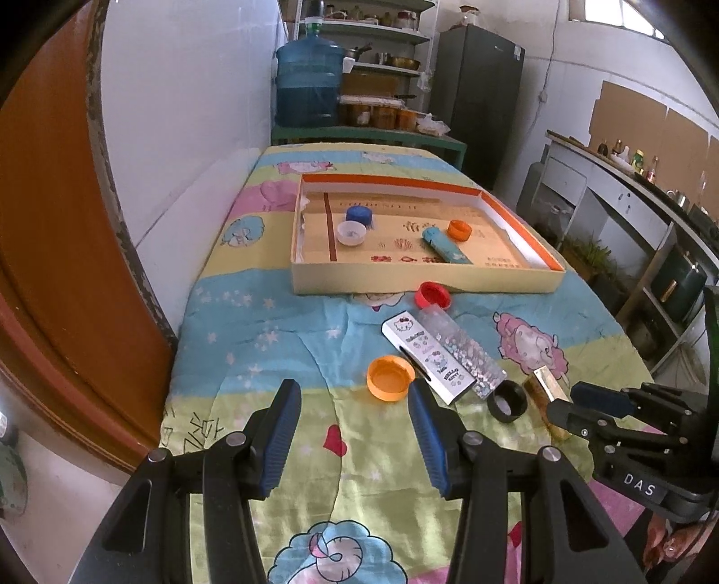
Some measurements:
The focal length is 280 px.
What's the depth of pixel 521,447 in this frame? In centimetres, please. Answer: 14.6 cm
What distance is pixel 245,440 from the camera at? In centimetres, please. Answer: 7.3 cm
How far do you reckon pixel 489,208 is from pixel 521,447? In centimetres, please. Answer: 36.9 cm
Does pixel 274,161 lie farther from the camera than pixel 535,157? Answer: no
